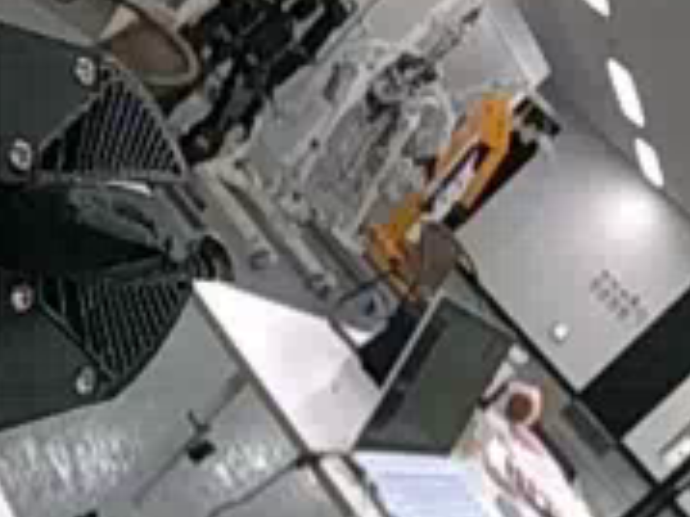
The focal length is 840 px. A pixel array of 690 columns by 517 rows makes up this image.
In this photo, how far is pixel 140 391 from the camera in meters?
2.457

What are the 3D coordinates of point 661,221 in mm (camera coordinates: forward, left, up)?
(8628, -3395, 389)

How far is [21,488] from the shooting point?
180.6 centimetres

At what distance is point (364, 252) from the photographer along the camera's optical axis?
6500mm

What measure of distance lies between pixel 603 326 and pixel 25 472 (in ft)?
25.184

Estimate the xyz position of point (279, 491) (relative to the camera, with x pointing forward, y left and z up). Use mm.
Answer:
(2606, 187, -703)

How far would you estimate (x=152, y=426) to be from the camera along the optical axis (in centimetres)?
236.3

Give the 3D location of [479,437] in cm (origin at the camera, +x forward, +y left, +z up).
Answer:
(163.7, -26.8, -35.1)

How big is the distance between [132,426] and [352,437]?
1.264 metres

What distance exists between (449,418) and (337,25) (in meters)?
2.478

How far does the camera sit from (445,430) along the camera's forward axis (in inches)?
50.35

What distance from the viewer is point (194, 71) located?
84.02 inches

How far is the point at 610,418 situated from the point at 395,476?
325.83 inches

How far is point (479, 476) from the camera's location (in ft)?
4.735

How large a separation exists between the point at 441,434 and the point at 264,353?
315 mm

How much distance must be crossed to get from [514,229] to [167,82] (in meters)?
7.308

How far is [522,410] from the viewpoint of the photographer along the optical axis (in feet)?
6.527

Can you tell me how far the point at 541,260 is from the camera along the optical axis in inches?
349.98
